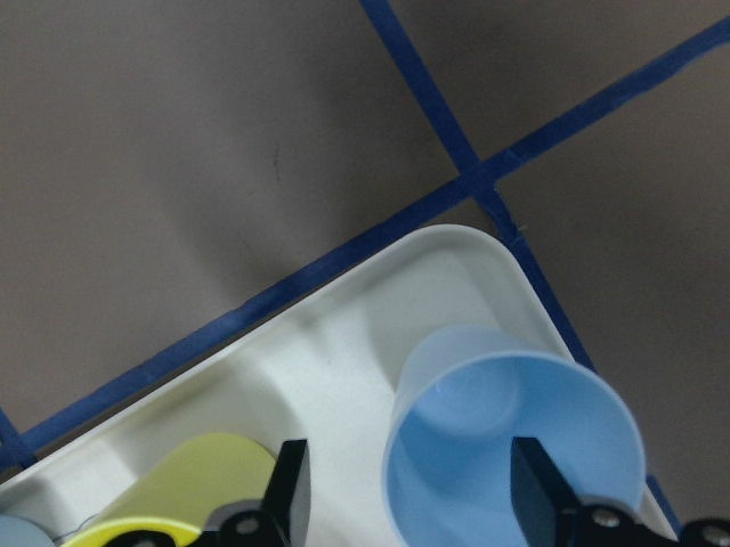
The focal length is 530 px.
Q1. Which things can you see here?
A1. Cups, a tray, tape strips, black gripper fingers

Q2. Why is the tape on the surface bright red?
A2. It's actually dark blue.

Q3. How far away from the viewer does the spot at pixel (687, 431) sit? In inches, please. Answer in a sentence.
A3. The spot at pixel (687, 431) has a depth from the camera of 9.5 in.

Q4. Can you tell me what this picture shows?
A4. Black gripper fingers reach over a white tray holding a yellow cup and a light blue cup, on a grey-brown surface marked with crossing blue tape.

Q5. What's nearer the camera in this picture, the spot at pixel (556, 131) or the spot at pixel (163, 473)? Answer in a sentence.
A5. From the camera's viewpoint, the closer of the spot at pixel (556, 131) and the spot at pixel (163, 473) is the spot at pixel (163, 473).

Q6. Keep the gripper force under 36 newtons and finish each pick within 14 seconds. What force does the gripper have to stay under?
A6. It has to stay under 36 newtons.

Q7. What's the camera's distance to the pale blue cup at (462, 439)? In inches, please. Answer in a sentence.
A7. The pale blue cup at (462, 439) has a depth from the camera of 8.8 in.

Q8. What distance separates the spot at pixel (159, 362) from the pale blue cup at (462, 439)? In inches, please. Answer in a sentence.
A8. The vector from the spot at pixel (159, 362) to the pale blue cup at (462, 439) has a length of 5.4 in.

